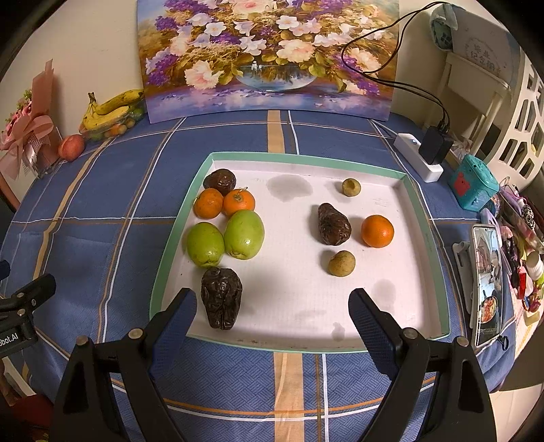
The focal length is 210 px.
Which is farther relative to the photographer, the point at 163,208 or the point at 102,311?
the point at 163,208

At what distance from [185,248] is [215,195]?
0.067m

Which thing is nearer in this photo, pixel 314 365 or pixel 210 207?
pixel 314 365

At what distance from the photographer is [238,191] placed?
223 millimetres

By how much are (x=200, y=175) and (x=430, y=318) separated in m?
0.330

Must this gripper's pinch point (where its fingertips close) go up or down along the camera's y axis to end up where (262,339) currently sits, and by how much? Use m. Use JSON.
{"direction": "down", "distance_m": 0.059}

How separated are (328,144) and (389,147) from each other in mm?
144

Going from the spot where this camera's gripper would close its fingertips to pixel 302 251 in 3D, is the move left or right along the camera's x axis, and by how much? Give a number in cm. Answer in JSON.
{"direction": "right", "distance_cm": 3.2}

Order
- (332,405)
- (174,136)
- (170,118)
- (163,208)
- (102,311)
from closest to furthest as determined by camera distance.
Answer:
(332,405) < (102,311) < (163,208) < (174,136) < (170,118)

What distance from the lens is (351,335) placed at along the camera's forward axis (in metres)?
0.170

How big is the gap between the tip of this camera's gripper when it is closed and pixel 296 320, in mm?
70

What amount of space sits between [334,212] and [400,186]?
0.483 ft

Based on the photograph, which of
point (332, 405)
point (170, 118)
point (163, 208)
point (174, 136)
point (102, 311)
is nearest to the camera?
point (332, 405)

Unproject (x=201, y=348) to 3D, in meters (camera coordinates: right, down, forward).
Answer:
(-0.064, 0.106, 0.164)

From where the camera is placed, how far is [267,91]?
371mm

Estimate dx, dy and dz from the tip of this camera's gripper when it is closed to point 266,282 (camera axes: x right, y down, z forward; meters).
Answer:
(-0.005, 0.011, 0.070)

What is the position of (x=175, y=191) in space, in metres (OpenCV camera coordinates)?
(-0.135, -0.059, 0.267)

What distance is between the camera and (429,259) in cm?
19.4

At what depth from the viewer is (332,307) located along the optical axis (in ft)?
0.608

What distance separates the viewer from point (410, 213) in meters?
0.242

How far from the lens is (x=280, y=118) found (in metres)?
0.376

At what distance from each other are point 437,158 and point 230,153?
353 mm

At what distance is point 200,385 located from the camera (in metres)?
0.143

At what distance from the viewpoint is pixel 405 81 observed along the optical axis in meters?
0.369

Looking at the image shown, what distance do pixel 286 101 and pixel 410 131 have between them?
0.332m

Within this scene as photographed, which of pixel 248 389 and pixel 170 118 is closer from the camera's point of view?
pixel 248 389

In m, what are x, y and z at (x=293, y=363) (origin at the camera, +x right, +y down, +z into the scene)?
(0.020, 0.116, 0.159)
